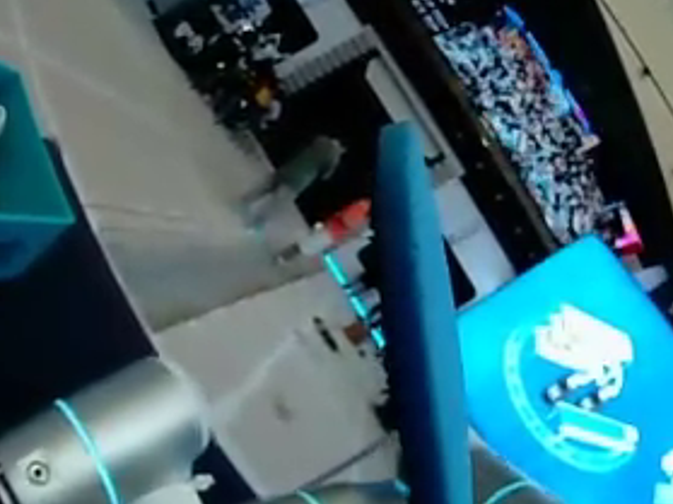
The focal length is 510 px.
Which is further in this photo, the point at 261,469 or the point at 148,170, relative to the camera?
the point at 148,170

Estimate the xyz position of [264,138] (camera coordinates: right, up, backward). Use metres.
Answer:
(-1.183, 1.773, -7.889)

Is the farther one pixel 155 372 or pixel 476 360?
pixel 476 360

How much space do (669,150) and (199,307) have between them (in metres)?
6.197

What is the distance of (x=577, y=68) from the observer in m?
6.508

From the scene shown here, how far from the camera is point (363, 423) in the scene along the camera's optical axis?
5198 millimetres

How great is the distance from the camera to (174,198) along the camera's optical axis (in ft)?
13.322

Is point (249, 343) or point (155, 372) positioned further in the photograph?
point (249, 343)

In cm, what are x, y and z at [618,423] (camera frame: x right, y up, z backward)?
(75.3, -46.2, -117.3)

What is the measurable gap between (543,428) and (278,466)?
2.149 meters

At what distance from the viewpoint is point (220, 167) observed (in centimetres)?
586.8

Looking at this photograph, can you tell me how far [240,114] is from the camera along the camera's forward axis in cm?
732.3

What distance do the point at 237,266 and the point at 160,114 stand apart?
1729 mm

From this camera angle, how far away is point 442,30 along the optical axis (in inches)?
277.36

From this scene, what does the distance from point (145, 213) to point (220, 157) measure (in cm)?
289.6

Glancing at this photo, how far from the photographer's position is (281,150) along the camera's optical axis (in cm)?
786.5

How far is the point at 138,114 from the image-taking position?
4.181 metres
